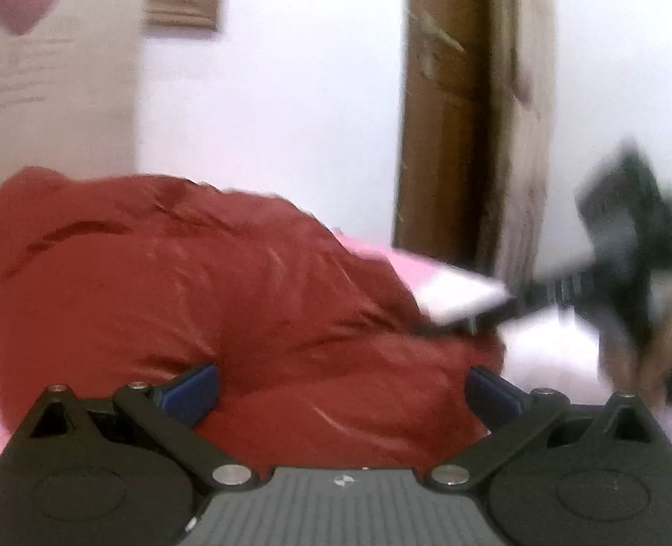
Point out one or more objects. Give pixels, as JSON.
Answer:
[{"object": "glossy red quilted puffer jacket", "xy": [187, 285]}]

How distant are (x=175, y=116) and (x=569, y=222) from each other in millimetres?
1291

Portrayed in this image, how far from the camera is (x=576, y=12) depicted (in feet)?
2.96

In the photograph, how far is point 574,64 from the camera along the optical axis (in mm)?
987

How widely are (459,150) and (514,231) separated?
1.044 ft

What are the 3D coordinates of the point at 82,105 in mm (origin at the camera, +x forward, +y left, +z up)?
(328, 294, 195)

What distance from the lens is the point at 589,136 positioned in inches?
40.81

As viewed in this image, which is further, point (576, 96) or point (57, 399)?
point (576, 96)

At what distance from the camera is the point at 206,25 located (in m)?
0.43

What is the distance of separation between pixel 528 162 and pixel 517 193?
121 mm

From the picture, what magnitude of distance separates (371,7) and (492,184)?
0.66 meters

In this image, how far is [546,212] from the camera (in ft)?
4.01

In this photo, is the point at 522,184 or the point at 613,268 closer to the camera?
the point at 613,268

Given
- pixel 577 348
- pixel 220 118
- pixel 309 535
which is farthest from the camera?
pixel 220 118

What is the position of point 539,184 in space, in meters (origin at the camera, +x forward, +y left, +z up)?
(1.133, -0.699, 0.307)

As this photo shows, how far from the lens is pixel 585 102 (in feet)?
3.31

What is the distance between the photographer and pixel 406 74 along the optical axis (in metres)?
0.79

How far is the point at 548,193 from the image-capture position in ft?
3.92
